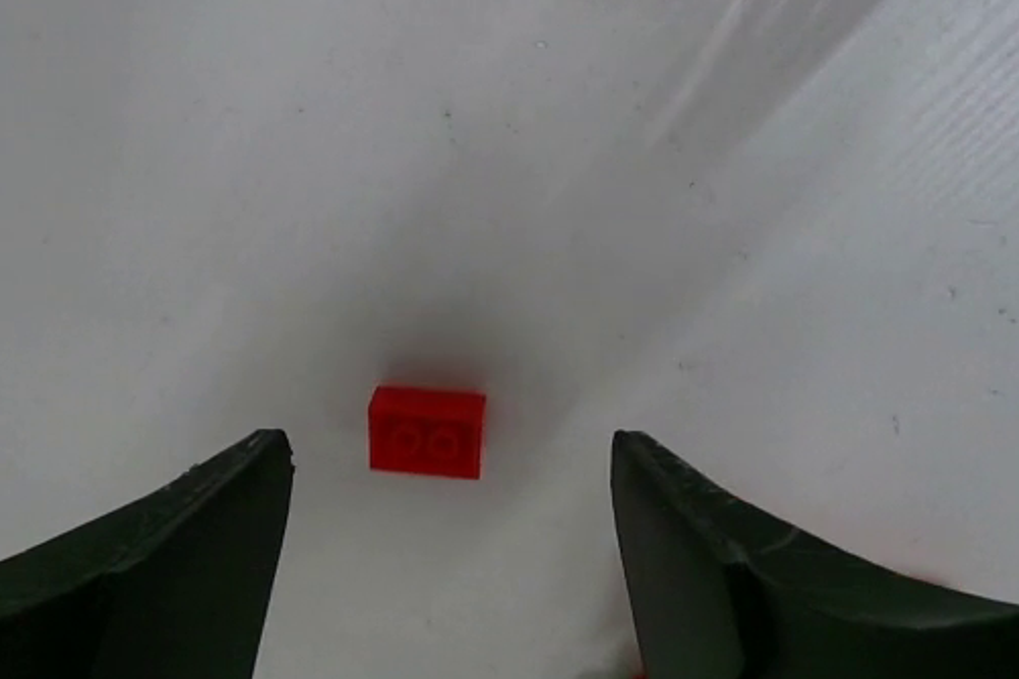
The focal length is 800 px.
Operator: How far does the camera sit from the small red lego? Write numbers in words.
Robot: Seventeen centimetres
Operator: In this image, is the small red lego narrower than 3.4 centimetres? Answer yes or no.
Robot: Yes
